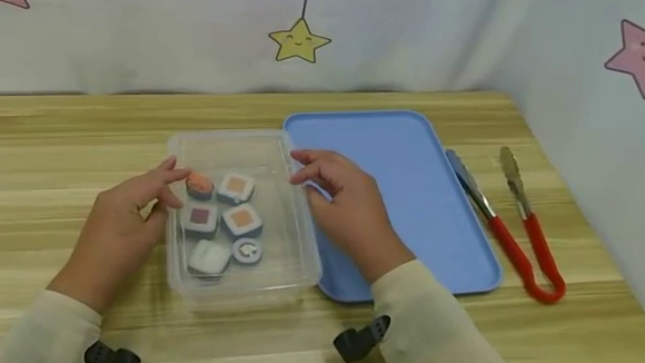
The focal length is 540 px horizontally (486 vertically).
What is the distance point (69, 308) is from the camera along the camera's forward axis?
46.4cm

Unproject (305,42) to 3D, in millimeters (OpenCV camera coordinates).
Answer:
(-22, -219, 753)

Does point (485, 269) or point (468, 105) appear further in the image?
point (468, 105)

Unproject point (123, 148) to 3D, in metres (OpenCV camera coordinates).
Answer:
(-0.270, -0.048, 0.717)

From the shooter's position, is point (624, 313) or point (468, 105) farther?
point (468, 105)

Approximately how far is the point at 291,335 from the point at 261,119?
354 millimetres

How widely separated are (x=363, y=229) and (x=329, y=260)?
102 mm

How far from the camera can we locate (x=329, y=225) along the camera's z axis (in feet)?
1.863

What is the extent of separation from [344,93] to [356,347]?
452 mm

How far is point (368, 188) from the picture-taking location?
0.574 m

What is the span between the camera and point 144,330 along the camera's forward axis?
57.2 centimetres

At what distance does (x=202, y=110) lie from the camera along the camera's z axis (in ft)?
2.626

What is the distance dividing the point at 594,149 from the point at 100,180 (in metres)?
0.630

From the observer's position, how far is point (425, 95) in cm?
89.6

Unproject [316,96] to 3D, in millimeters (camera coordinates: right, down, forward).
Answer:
(-9, -150, 857)

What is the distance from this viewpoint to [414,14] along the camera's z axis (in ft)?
2.418

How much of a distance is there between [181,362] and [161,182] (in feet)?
0.642

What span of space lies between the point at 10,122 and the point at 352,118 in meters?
0.480

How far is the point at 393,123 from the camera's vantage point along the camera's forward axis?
78.7 cm

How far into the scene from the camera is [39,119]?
71.8 centimetres
